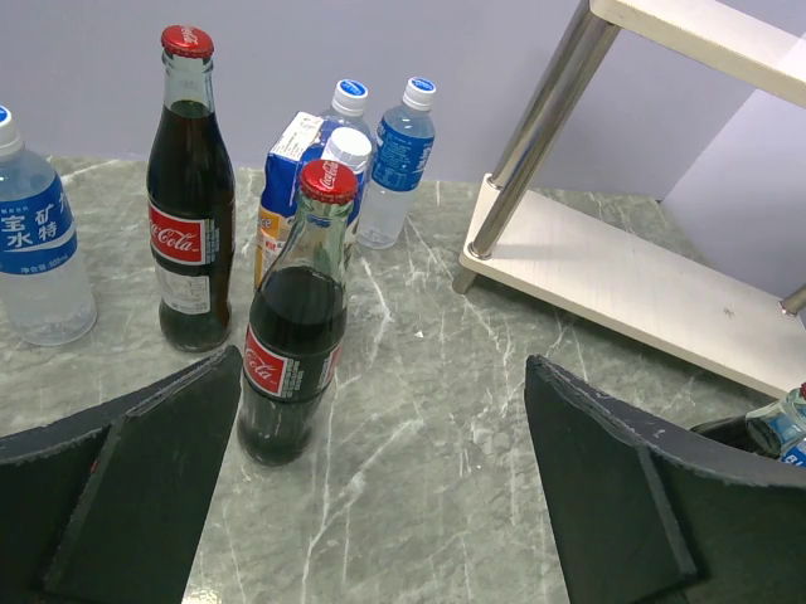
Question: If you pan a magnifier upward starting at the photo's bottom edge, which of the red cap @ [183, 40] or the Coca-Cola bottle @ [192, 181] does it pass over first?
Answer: the Coca-Cola bottle

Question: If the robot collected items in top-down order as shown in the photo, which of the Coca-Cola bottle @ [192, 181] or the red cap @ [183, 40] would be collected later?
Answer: the Coca-Cola bottle

